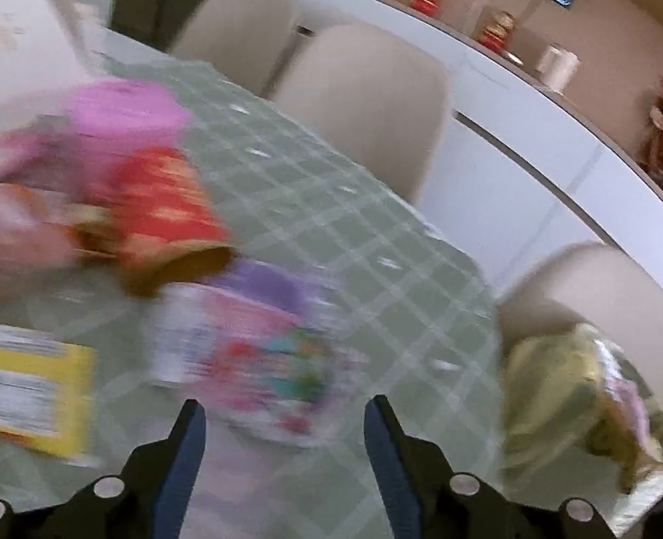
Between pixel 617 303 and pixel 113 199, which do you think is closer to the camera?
pixel 113 199

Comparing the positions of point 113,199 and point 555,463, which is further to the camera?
point 555,463

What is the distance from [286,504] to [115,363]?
0.126 meters

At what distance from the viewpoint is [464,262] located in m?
0.436

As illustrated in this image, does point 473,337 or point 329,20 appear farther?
point 329,20

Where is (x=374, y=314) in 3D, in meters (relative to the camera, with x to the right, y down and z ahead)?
(0.034, 0.035, 0.320)

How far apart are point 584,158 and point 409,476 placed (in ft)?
3.456

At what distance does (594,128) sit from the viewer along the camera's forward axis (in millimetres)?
842

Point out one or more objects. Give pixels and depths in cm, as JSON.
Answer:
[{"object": "green checked tabletop", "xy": [352, 207], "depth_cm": 41.9}]

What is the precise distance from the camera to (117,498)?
0.062 m

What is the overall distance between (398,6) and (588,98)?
2.056ft

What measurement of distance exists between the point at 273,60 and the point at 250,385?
96.3 cm

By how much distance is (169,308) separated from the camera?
202 millimetres

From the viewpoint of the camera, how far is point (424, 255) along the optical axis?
41.1 cm

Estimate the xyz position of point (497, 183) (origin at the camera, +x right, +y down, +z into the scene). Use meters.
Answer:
(0.450, -0.236, 1.022)

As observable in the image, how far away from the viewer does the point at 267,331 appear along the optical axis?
212mm

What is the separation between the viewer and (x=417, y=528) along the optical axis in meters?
0.067

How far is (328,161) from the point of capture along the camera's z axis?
0.475 m
